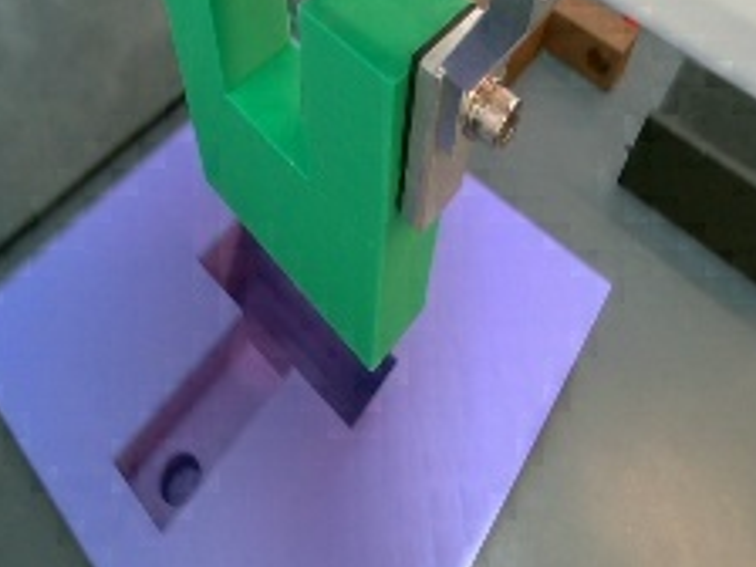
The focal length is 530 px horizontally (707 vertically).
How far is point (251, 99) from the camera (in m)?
0.18
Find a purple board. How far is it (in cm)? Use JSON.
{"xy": [318, 548], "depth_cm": 20.7}
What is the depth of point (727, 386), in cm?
30.2
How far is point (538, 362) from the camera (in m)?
0.25
